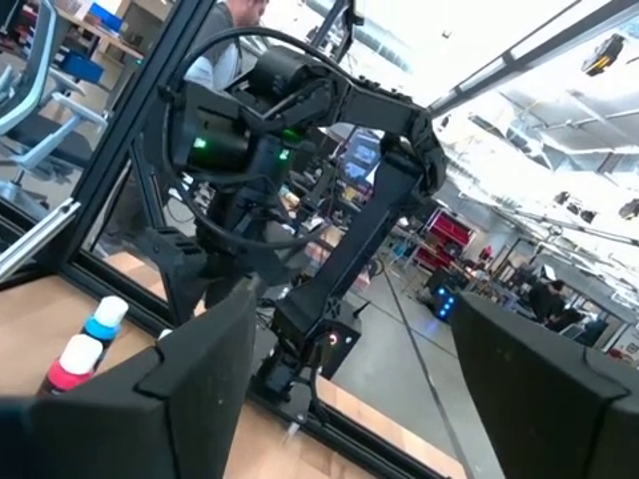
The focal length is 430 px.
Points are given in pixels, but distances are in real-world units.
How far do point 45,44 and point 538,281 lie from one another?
16.634 ft

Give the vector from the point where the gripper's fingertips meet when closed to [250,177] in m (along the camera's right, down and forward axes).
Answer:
(-0.071, -0.072, 0.272)

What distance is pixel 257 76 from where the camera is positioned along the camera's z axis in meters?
0.38

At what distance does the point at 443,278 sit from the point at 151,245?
17.341 ft

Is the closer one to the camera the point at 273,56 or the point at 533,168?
the point at 273,56

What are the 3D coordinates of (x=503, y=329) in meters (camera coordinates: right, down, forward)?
(0.036, 0.017, 0.083)

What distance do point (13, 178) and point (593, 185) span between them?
5339 mm

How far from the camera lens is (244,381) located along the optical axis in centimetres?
9.4

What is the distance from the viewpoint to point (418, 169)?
539 millimetres

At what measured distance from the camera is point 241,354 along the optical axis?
0.295 feet

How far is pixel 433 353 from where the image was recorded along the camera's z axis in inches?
181.72

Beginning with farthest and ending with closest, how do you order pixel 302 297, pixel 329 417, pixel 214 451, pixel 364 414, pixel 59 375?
1. pixel 364 414
2. pixel 329 417
3. pixel 302 297
4. pixel 59 375
5. pixel 214 451

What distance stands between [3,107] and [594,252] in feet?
17.60

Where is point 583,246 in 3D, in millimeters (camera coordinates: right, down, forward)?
(2961, 81, 4822)

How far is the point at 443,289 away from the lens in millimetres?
5353

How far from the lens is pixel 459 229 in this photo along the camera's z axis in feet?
17.28

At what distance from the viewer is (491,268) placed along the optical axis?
5.21 m

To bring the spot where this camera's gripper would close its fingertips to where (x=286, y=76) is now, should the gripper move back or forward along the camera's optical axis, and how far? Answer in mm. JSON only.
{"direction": "forward", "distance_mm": 254}

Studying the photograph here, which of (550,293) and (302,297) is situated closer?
(302,297)

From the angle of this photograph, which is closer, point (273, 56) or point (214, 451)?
point (214, 451)

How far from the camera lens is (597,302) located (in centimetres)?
472.6

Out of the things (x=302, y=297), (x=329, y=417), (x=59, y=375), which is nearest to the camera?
(x=59, y=375)

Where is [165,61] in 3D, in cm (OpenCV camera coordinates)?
(-20.1, -23.3, 56.2)

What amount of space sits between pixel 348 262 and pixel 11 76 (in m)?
2.14

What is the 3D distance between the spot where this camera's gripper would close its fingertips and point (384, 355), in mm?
3815

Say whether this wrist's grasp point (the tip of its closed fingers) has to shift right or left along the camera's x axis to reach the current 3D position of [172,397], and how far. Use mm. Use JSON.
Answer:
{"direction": "left", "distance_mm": 31}

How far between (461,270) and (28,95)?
15.299 feet
